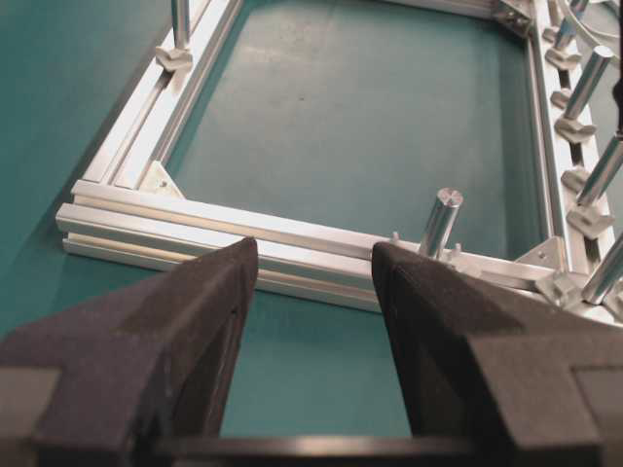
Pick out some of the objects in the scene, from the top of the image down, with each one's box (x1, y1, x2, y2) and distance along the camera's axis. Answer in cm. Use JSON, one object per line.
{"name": "silver aluminum frame", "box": [56, 0, 614, 310], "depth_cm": 33.4}
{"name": "silver metal rod", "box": [171, 0, 191, 50], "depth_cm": 41.2}
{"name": "silver metal rod", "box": [564, 46, 613, 120], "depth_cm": 37.8}
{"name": "silver metal rod", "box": [577, 135, 623, 206], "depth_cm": 34.4}
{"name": "silver metal rod", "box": [419, 188, 463, 259], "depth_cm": 29.7}
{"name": "silver metal rod", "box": [582, 234, 623, 305], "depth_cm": 30.3}

